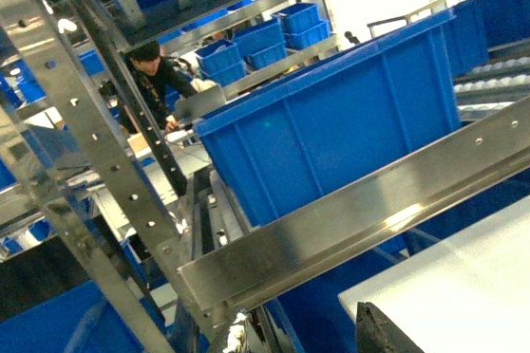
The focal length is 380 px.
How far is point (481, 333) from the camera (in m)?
0.451
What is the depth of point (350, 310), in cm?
55.4
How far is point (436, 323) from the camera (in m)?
0.486
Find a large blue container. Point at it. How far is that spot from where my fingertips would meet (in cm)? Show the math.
Where the fingertips would meet: at (302, 316), depth ≈ 10.0 cm
Large blue container: at (345, 116), depth ≈ 48.5 cm
Forward = object depth - fingertip depth = 48.5 - 10.0 = 38.5 cm
Right of the fingertips ≈ 8.7 cm
Down from the fingertips ≈ -16.7 cm
Total distance = sqrt(forward^2 + right^2 + down^2) = sqrt(38.5^2 + 8.7^2 + (-16.7)^2) = 42.9 cm
